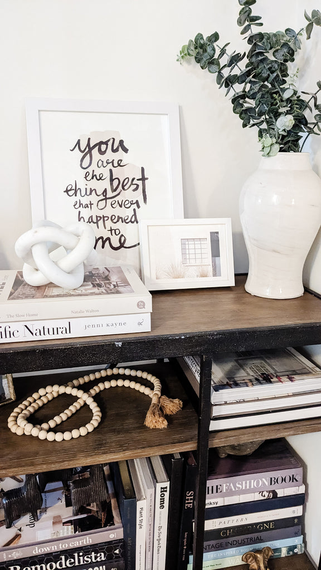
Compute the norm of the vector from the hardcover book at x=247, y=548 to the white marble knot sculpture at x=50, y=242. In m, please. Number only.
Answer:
0.87
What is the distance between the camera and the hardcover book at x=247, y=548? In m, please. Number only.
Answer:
1.33
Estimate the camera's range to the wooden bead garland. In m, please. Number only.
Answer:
1.18
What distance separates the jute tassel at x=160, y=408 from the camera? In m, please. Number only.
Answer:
1.15
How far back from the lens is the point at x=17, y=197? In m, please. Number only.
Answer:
1.25
